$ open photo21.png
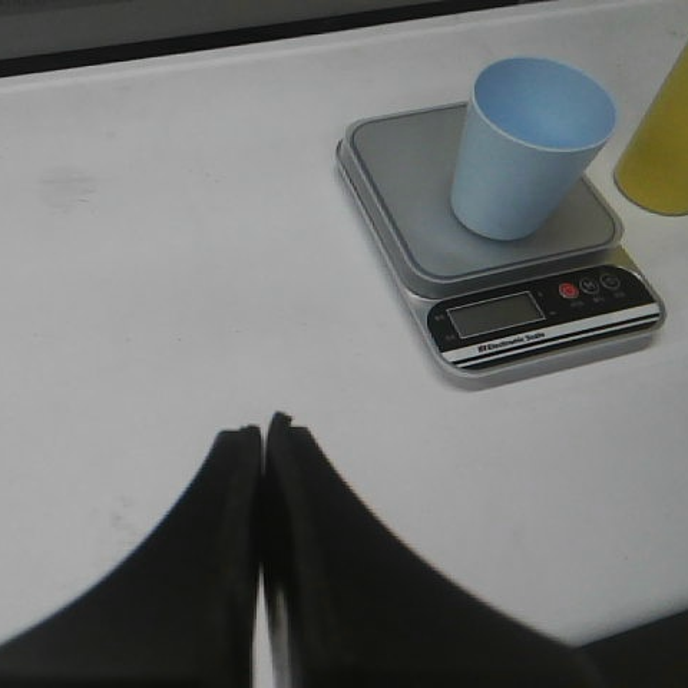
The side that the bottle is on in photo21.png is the right.
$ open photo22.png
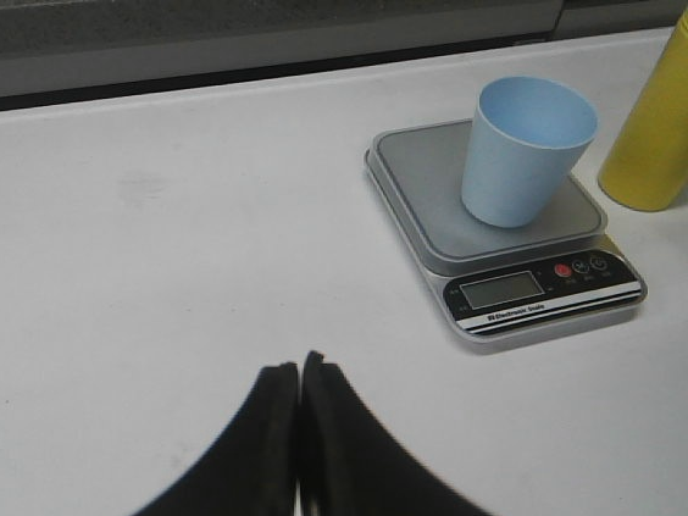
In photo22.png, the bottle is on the right.
